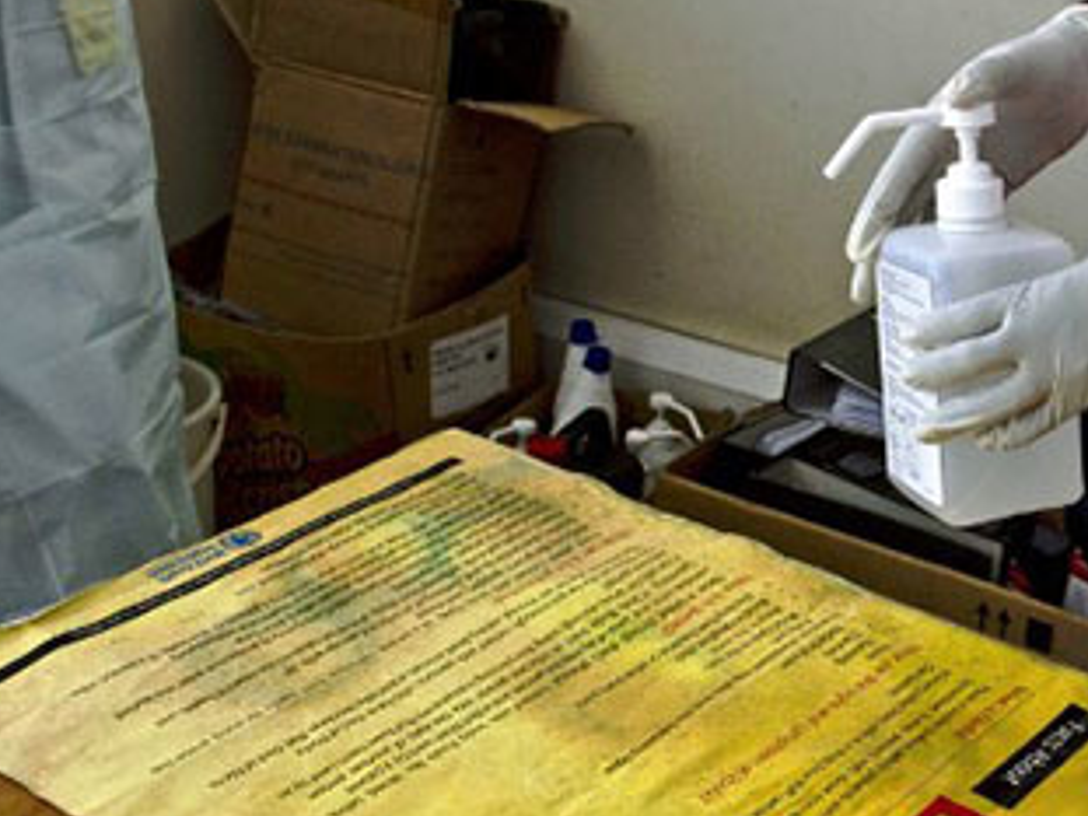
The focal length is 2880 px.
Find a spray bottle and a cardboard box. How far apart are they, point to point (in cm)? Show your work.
Spray bottle: at (953, 278), depth ≈ 140.0 cm
Cardboard box: at (911, 579), depth ≈ 225.8 cm
Offset in the image plane ≈ 19.2 cm
Depth offset = 225.8 − 140.0 = 85.8 cm
Straight-line distance = √(offset in the image plane² + depth offset²) = √(19.2² + 85.8²) = 87.9 cm
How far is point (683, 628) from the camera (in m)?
1.408
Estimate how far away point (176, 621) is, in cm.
139.4
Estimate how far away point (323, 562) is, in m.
1.450
